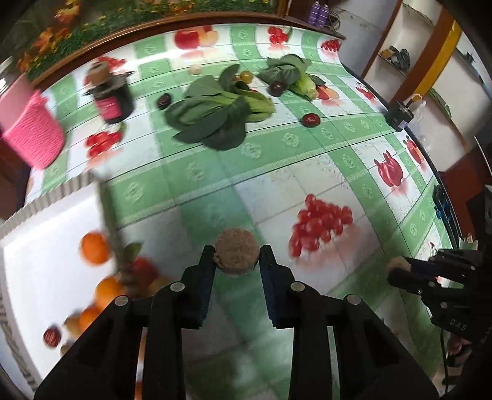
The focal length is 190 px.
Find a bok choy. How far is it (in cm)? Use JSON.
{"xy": [303, 81], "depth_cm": 25.1}
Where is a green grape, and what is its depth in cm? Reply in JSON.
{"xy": [246, 75], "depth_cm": 25.8}
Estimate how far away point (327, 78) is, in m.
0.339
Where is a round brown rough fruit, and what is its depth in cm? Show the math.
Pixel: (236, 254)
Edge pixels: (233, 274), (240, 227)
Apparent span = sqrt((240 - 233)^2 + (274 - 227)^2) = 48 px
Actual span ≈ 2.9 cm
Depth = focal length * actual span / apparent span = 190 * 2.9 / 48 = 11.5 cm
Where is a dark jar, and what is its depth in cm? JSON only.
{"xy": [112, 97], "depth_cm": 17.5}
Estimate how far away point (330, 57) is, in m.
0.377
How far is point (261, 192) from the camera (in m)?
0.190
